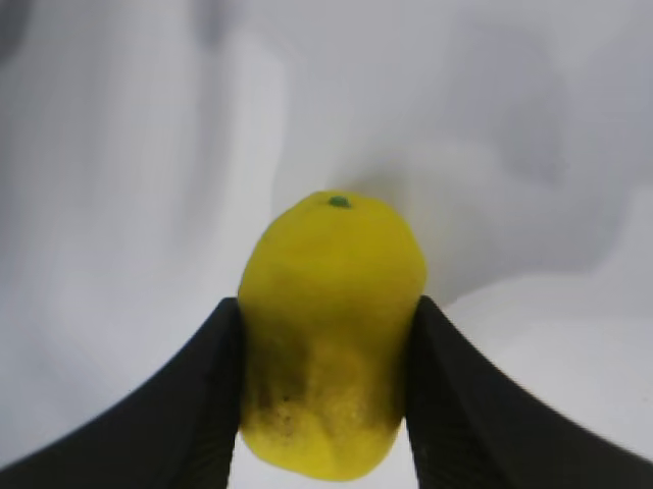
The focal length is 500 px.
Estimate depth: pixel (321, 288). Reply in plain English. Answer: Relative to the camera, pixel (321, 288) sits at a depth of 10.0 cm.
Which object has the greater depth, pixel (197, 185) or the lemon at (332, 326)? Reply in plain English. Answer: Seen from the camera, of pixel (197, 185) and the lemon at (332, 326) the further one is pixel (197, 185).
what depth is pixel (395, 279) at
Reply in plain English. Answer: From the lens, pixel (395, 279) is about 10.5 cm away.
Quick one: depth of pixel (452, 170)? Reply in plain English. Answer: Measured from the camera, pixel (452, 170) is 12.6 cm away.
